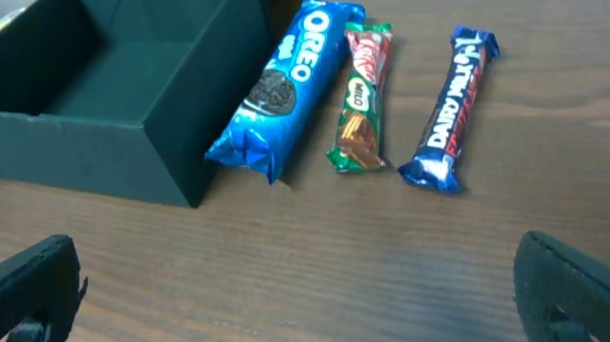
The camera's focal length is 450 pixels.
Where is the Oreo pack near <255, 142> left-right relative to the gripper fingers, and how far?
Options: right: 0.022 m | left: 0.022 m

left: 0.022 m

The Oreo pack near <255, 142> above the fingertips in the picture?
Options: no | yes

yes

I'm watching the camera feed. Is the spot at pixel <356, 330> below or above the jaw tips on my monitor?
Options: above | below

below

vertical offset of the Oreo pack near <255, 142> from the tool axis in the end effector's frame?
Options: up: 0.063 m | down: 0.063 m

down: 0.063 m

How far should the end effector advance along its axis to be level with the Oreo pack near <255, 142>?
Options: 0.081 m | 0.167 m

0.167 m

